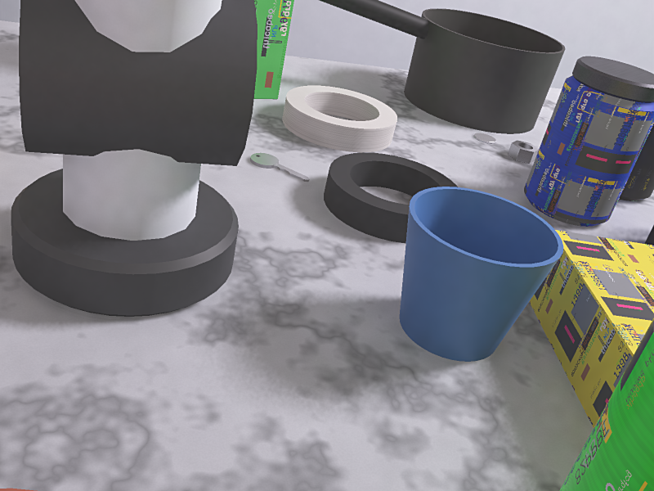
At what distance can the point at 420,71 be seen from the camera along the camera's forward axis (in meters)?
0.787

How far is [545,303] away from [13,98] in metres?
0.472

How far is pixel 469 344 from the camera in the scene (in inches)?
15.36

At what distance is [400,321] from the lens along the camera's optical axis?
420 mm

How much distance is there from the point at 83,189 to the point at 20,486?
0.513ft

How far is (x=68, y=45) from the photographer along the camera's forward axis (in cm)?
30.7

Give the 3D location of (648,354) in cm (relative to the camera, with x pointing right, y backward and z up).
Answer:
(9.9, -21.1, -3.4)

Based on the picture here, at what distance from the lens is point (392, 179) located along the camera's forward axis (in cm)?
58.4

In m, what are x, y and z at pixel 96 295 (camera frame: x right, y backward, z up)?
(-0.122, -0.361, -0.026)

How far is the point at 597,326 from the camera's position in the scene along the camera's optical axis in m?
0.382

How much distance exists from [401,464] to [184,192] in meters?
0.186

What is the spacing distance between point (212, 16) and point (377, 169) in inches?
10.62

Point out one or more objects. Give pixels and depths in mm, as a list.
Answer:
- key (274, 163): 579 mm
- coin (485, 138): 745 mm
- cup (463, 285): 364 mm

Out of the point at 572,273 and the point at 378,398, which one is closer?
the point at 378,398

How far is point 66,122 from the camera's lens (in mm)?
324

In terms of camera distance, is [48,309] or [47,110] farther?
[48,309]

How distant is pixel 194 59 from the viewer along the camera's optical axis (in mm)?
325

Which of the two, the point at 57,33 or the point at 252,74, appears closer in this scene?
the point at 57,33
